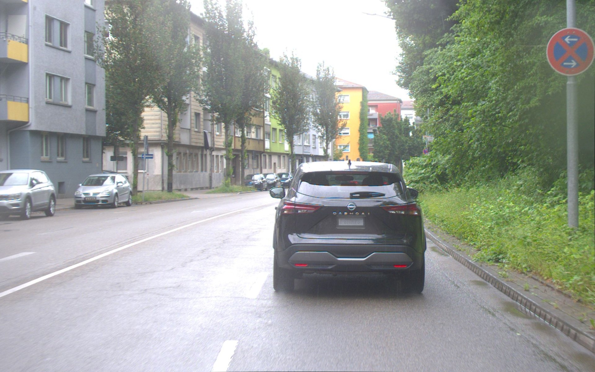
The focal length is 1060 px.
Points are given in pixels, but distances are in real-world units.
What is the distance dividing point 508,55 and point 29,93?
1228 inches

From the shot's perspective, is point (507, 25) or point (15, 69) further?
point (15, 69)

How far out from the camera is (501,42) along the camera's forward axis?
22576 mm

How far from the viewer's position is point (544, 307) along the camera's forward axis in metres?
11.4

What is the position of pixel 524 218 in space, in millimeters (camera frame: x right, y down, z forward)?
(3685, 572, 17102)

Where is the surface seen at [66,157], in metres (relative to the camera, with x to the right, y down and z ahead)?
(-11.17, -1.21, 51.83)

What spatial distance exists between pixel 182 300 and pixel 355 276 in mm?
2035

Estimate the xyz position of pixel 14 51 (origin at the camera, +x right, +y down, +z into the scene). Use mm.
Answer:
(-12140, -5605, 45788)

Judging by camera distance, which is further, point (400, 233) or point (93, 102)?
point (93, 102)

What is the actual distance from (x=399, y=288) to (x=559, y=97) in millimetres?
11199

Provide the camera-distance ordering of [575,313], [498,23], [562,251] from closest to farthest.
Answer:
[575,313]
[562,251]
[498,23]

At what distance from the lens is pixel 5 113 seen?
1807 inches

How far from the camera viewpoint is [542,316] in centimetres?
1118

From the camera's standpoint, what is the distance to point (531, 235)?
13.9 meters

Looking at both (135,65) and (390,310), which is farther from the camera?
(135,65)

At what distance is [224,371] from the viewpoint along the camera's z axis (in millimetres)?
7910

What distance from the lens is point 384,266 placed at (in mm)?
11658

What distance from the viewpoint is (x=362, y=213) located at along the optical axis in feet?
38.2

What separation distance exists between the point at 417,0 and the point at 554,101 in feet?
80.8

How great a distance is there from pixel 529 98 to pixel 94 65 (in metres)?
37.1

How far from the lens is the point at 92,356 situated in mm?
8678

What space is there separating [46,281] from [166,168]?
5788 centimetres

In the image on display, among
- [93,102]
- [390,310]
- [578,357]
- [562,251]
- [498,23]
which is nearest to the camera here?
[578,357]
